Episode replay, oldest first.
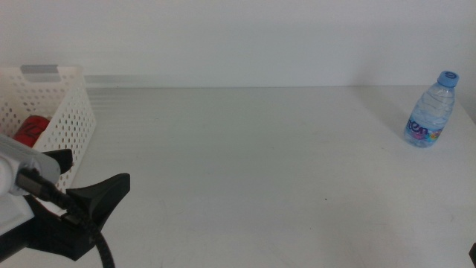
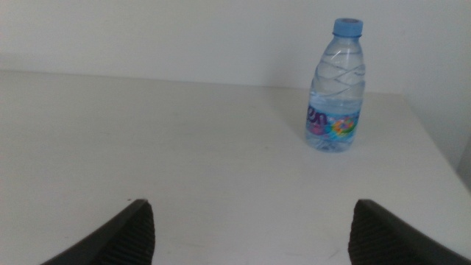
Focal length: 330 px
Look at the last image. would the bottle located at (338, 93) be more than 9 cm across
No

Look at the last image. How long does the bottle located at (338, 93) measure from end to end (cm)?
16.3 cm

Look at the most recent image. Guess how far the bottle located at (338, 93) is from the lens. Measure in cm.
39.1 cm

